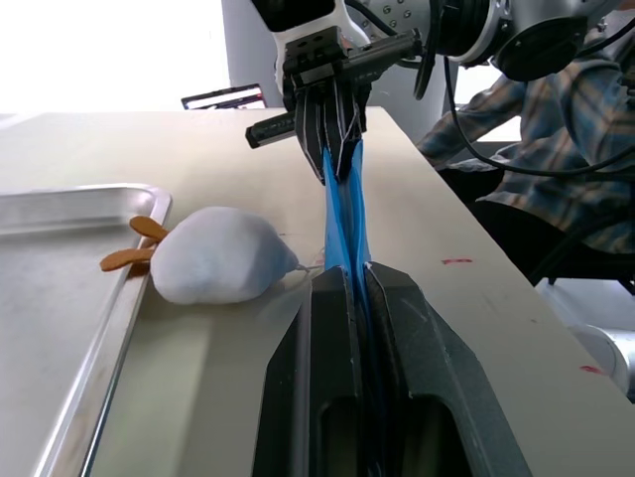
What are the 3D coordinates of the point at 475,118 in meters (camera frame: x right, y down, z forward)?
(0.382, -0.290, 0.940)

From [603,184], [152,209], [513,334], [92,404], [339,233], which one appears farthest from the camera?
[603,184]

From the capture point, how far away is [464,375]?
2.45 inches

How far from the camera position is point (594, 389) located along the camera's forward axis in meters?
0.167

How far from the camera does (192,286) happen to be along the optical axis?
7.88 inches

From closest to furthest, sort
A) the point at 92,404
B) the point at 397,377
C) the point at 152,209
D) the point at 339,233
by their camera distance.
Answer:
the point at 397,377 < the point at 339,233 < the point at 92,404 < the point at 152,209

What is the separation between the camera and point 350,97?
8.37 inches

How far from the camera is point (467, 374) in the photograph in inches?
2.46

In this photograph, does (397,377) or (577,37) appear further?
(577,37)

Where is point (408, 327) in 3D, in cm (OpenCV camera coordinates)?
(1.5, 1.5, 6.7)

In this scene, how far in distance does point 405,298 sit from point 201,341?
0.148m

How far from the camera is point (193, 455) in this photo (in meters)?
0.143

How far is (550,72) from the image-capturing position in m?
0.325

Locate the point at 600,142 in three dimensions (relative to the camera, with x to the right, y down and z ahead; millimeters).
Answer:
(497, -168, 678)

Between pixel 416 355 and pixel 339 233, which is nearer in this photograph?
pixel 416 355

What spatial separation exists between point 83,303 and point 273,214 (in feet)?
0.483

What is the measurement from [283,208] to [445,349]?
0.268 meters

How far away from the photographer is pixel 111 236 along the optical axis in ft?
0.950

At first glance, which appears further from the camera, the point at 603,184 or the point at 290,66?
the point at 603,184

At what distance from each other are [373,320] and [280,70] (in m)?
0.199

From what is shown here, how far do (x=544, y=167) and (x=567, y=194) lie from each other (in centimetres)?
7.4

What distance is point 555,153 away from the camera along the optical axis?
816 millimetres

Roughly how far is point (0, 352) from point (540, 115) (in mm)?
977
